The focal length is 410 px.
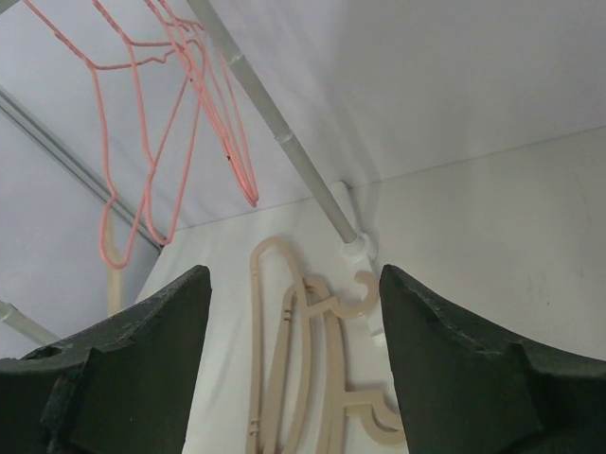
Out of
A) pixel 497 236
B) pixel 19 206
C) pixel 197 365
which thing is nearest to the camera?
pixel 197 365

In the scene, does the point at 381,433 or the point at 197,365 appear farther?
the point at 381,433

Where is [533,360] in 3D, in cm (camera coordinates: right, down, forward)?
(3.7, 2.2, 6.5)

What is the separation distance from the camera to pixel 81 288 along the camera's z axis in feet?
3.006

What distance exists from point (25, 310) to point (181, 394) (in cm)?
88.2

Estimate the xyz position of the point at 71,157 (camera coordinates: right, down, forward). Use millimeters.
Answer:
(-530, -159, 924)

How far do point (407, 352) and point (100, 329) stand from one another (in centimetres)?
7.7

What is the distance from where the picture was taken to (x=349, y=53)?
614 mm

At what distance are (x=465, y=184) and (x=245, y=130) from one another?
0.404m

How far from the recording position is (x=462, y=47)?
571mm

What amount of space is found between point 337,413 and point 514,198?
0.399 meters

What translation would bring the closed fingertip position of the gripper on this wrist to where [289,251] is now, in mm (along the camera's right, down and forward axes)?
(-23, 28, 619)

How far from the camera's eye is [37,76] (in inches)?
30.65

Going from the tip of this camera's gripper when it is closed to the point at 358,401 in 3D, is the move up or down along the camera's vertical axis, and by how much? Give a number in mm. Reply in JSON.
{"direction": "down", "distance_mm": 203}

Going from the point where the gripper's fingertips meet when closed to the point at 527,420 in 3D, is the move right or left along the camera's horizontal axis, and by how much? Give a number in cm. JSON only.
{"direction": "right", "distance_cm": 3.4}

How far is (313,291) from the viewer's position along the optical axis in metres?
0.679

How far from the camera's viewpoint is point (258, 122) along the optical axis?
0.750 meters

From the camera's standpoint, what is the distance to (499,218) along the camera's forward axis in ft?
1.955

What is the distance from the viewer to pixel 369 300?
23.45 inches

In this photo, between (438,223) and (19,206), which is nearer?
(438,223)

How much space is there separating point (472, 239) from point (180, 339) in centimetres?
56.2

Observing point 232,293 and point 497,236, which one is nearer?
point 497,236

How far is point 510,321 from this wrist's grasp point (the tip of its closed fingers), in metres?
0.437

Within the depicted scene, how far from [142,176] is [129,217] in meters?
0.161

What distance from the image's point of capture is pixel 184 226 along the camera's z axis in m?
1.045

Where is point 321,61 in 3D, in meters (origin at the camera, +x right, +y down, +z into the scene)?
(0.029, -0.258, 0.633)

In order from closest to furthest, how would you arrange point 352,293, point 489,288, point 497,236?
1. point 489,288
2. point 497,236
3. point 352,293
